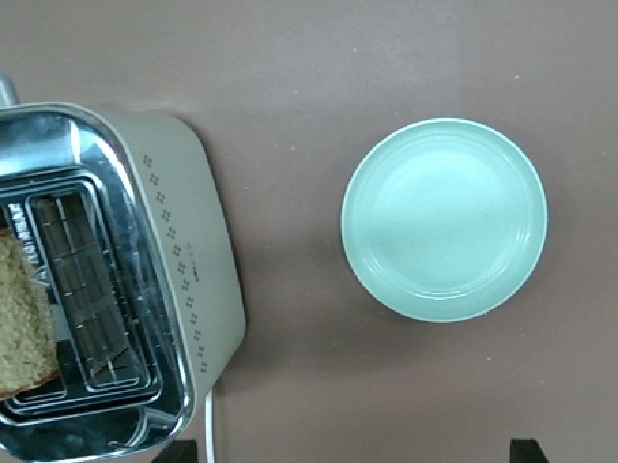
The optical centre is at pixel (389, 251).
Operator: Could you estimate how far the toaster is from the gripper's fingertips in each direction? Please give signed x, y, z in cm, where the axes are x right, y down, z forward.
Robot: (-17.2, -9.7, 17.2)
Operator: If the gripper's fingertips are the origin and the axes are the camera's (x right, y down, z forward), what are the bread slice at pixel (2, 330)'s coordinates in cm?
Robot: (-24.3, -1.0, 17.8)
